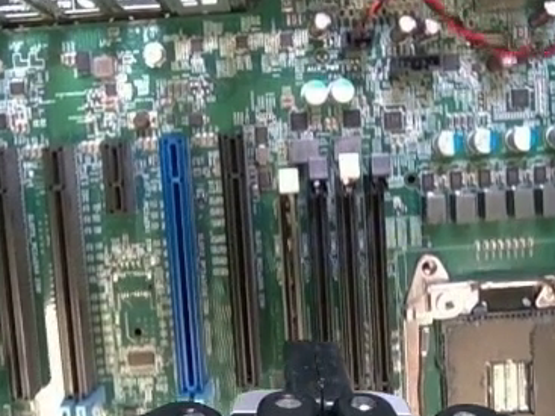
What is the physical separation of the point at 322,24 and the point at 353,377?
0.413 ft

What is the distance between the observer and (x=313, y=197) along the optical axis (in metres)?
0.211

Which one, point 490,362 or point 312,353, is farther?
point 490,362

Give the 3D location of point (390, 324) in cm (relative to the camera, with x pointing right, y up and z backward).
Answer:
(4.2, -4.3, -22.1)

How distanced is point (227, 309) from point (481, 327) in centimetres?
9.4

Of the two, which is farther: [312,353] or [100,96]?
[100,96]

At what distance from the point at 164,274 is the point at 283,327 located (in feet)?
0.158

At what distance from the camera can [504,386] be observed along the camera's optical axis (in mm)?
224

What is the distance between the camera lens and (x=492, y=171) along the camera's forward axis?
0.218 m

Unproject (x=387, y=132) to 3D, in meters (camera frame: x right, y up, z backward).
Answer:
(0.040, 0.027, -0.216)

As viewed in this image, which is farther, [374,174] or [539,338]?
[539,338]

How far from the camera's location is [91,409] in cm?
21.5

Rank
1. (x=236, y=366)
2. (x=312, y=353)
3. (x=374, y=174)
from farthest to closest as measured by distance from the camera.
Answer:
(x=236, y=366)
(x=374, y=174)
(x=312, y=353)

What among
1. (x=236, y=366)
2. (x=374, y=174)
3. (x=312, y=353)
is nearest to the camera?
(x=312, y=353)

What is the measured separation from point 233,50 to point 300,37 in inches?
0.96

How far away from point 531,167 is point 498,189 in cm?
1.5

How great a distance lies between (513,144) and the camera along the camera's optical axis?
0.212m

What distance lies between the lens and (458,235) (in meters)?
0.220

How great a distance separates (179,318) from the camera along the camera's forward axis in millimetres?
213

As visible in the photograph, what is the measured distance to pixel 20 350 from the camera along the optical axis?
0.695 ft

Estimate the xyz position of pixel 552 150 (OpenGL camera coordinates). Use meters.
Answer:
(0.100, 0.021, -0.218)

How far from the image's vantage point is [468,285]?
21.8cm

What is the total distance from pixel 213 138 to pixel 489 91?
0.101 m
